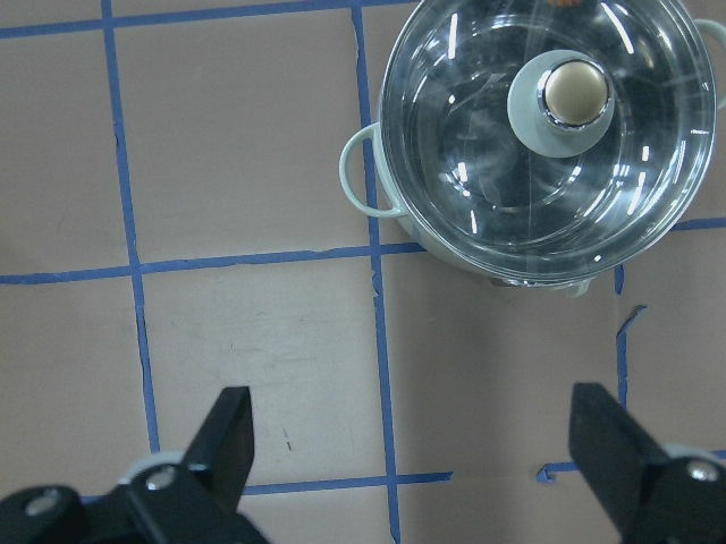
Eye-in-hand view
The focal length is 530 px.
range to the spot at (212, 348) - 52.9cm
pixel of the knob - (572, 93)
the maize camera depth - not in the image
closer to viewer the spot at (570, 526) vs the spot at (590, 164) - the spot at (590, 164)
